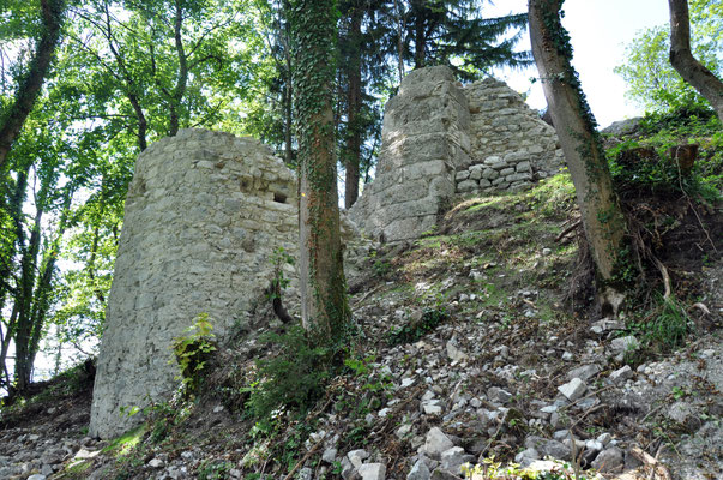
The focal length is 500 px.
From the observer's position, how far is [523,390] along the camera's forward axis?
3.35 metres

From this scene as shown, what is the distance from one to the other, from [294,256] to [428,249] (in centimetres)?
189

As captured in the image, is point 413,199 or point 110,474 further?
point 413,199

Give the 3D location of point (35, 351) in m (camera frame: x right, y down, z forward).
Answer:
(-8.33, 2.83, 12.79)

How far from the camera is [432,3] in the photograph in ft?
47.2

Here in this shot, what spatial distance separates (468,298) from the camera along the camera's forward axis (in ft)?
16.6

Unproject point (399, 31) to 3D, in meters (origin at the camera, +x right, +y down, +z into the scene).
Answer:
(1.09, -5.93, 14.27)

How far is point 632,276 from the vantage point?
3.90 metres

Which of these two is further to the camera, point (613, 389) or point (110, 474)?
point (110, 474)

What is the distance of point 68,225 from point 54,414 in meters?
7.15

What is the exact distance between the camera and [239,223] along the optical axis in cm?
684

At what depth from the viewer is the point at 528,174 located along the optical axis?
8.33 m

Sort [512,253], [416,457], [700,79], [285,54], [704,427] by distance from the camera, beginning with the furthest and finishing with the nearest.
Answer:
[285,54] → [512,253] → [700,79] → [416,457] → [704,427]

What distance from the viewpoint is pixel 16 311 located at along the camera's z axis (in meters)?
12.0

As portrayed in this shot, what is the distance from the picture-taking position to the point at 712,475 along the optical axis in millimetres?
2283

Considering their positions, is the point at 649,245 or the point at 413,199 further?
the point at 413,199

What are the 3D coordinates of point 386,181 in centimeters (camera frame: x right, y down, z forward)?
(45, -104, 893)

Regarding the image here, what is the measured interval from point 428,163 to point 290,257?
3214 mm

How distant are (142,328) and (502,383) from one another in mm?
4696

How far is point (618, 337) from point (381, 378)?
5.90 ft

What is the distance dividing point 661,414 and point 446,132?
6.76 meters

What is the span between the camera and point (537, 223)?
21.2 ft

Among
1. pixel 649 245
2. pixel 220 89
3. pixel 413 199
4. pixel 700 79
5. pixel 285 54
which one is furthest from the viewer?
pixel 220 89
